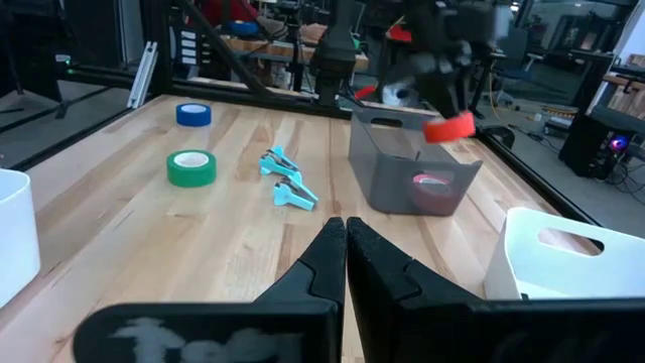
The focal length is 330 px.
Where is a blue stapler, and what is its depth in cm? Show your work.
Location: (292, 193)
Opposite edges: (274, 186), (312, 193)
Size in the image = √((312 − 274)² + (193 − 186)²) = 39 px
True size ≈ 4.8 cm
Distance from the camera = focal length × true size ÷ size in the image = 330 × 4.8 ÷ 39 = 40.6 cm
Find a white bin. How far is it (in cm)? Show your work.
Location: (18, 237)
Opposite edges: (20, 172), (20, 290)
Size in the image = 290 − 172 = 118 px
True size ≈ 9.0 cm
Distance from the camera = focal length × true size ÷ size in the image = 330 × 9.0 ÷ 118 = 25.2 cm
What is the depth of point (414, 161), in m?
0.39
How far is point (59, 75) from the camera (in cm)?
71.7
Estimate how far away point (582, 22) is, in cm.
334.6
